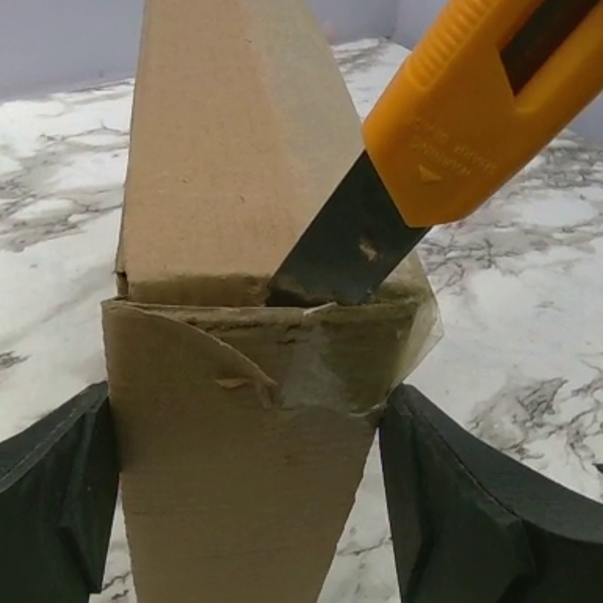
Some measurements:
> In this picture, the orange utility knife at [547, 18] is left of the gripper or right?
right
> Depth reading at the box at [245, 401]? Measure in centimetres.
13.0 cm
